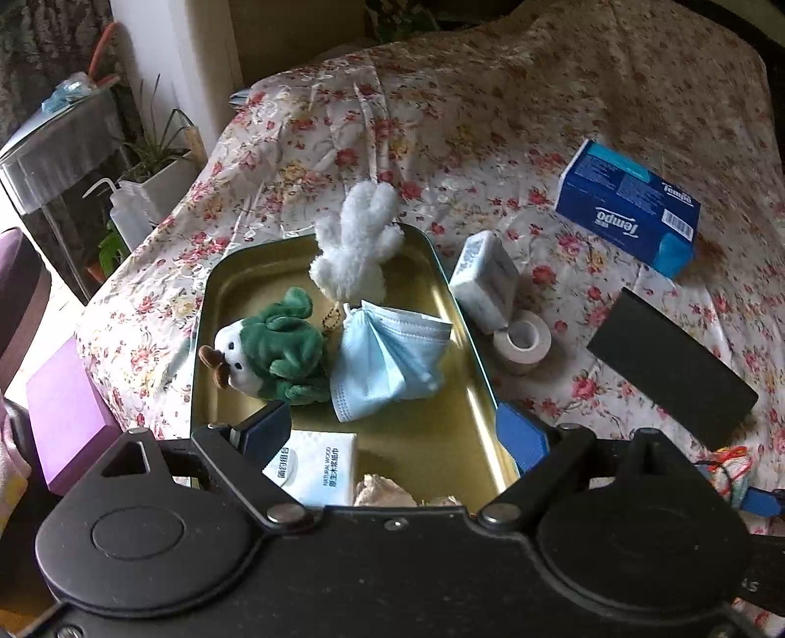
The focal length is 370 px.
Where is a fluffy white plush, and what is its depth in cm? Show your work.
Pixel: (358, 240)
Edges: (316, 236), (399, 247)
Size in the image = sqrt((399 - 316)^2 + (247 - 236)^2) = 84 px
True size: about 7.1 cm
Depth = focal length * true size / size in the image = 370 * 7.1 / 84 = 31.3 cm
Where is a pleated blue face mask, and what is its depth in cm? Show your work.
Pixel: (391, 351)
Edges: (336, 358), (442, 380)
Size in the image = sqrt((442 - 336)^2 + (380 - 358)^2) = 108 px
True size: about 7.5 cm
Depth = focal length * true size / size in the image = 370 * 7.5 / 108 = 25.7 cm
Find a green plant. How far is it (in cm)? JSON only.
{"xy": [153, 151], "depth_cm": 52.4}
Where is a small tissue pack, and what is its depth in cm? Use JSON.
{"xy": [609, 193], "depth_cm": 30.5}
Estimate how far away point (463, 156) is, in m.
0.412
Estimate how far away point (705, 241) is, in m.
0.340
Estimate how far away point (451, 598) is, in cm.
4.2
